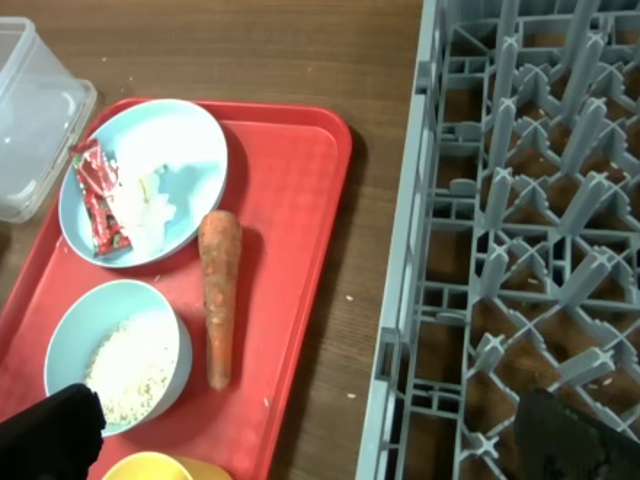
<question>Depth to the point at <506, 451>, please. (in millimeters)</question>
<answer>I'd estimate 312 mm.</answer>
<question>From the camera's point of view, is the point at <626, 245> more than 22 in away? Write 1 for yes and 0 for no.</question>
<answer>0</answer>
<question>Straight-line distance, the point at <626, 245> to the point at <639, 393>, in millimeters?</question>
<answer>My estimate is 100 mm.</answer>
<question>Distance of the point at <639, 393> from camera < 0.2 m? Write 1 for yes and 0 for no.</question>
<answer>0</answer>
